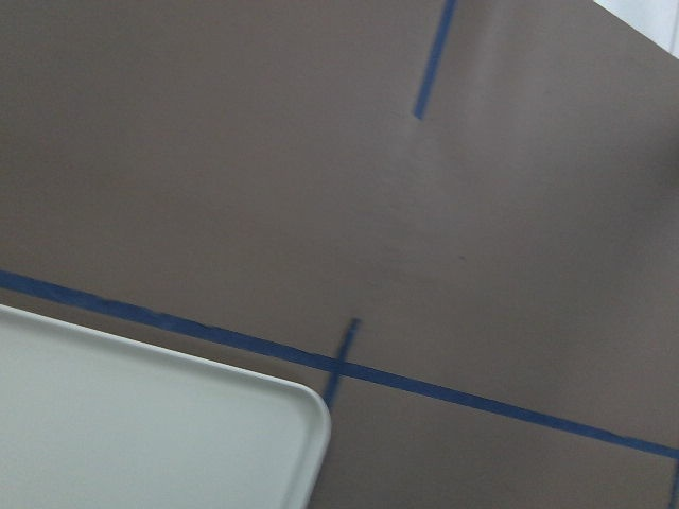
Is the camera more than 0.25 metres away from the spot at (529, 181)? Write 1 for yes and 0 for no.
1

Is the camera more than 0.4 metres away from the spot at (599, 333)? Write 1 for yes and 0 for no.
1

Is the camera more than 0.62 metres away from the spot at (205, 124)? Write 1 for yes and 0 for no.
0

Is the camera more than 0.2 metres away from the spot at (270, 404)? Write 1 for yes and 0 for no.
1

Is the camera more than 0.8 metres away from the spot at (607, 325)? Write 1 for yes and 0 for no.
0

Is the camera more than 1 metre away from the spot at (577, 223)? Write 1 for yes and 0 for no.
0

